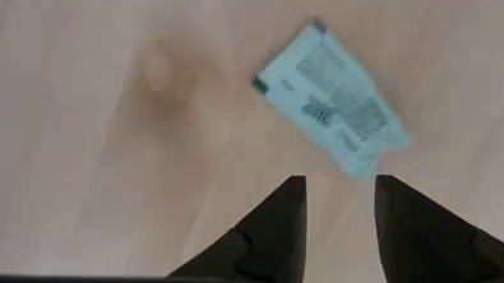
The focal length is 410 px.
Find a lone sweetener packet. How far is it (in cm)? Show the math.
Position in the image: (332, 100)
Edges: (284, 50), (381, 155)
Apparent size = sqrt((381 - 284)**2 + (155 - 50)**2) = 143 px
Physical size ~ 5.9 cm
Distance = focal length * physical size / apparent size = 410 * 5.9 / 143 = 16.9 cm
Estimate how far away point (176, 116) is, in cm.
16.6
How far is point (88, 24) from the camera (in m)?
0.154
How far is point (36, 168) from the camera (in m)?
0.170
